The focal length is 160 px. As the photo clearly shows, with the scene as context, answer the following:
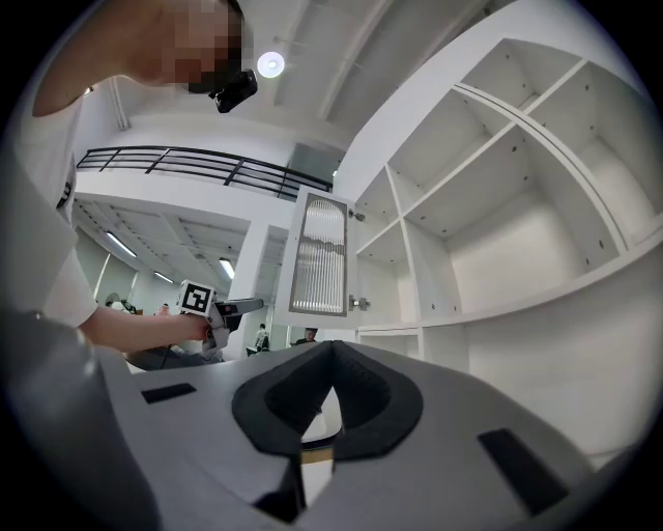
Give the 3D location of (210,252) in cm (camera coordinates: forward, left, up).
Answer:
(269.9, 249.6, 22.0)

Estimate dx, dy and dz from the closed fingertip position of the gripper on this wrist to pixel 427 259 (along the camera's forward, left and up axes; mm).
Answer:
(311, -281, 63)

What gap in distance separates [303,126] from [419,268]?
170.39 inches

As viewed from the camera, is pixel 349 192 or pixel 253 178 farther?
pixel 253 178

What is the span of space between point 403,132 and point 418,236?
0.982 m

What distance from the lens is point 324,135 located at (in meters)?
3.177

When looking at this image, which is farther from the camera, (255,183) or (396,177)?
(255,183)

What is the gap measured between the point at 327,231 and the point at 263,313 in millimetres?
5448

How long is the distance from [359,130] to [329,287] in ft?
16.942

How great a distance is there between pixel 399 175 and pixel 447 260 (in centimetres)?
39.3

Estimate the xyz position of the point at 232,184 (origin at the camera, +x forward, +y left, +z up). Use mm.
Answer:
(1944, 1503, 1179)

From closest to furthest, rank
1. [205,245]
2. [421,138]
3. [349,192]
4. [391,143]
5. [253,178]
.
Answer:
[421,138] → [391,143] → [349,192] → [253,178] → [205,245]

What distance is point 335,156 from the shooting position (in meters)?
3.348

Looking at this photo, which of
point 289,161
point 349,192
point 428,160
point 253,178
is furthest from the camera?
point 289,161

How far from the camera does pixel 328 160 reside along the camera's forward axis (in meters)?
3.605

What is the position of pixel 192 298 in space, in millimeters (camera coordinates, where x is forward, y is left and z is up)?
(252, 290, -71)

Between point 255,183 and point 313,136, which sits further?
point 313,136

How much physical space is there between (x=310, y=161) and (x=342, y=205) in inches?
148.73

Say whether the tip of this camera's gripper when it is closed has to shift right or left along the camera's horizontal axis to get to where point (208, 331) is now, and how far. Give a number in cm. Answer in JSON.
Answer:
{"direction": "left", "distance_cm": 27.3}

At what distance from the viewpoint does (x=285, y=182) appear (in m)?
2.363

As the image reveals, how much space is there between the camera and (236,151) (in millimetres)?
2398

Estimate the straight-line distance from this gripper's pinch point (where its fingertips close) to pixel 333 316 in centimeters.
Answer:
45.2

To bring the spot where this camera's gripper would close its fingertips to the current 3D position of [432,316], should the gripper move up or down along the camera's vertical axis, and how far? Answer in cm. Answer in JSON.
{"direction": "down", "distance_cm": 8.0}

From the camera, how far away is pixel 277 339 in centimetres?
505.4

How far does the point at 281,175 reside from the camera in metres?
2.306

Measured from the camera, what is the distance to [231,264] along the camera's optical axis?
267.9 centimetres

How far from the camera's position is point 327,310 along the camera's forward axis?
54.0 centimetres
